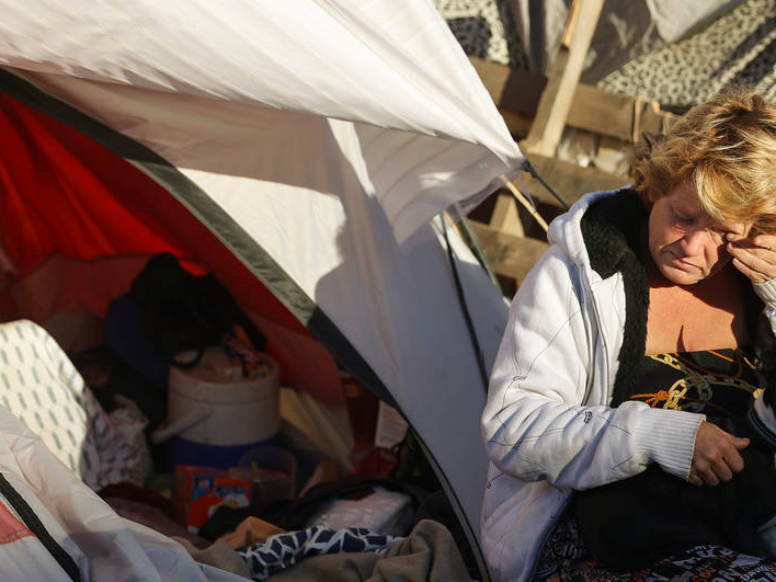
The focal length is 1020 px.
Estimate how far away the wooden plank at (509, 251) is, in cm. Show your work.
Opposite edges: (469, 224), (547, 247)
Physical size: about 24.5 cm
Apparent size = sqrt((547 - 469)^2 + (247 - 224)^2) = 81 px
Depth = focal length * physical size / apparent size = 1020 * 24.5 / 81 = 308.5 cm
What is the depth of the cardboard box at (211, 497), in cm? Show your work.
Opposite edges: (173, 497), (251, 497)
Physical size: about 20.2 cm
Apparent size = 251 - 173 = 78 px
Depth = focal length * physical size / apparent size = 1020 * 20.2 / 78 = 264.2 cm
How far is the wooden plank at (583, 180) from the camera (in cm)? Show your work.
Opposite edges: (526, 156), (627, 184)
Physical size: about 31.1 cm
Apparent size = sqrt((627 - 526)^2 + (184 - 156)^2) = 105 px
Depth = focal length * physical size / apparent size = 1020 * 31.1 / 105 = 302.1 cm
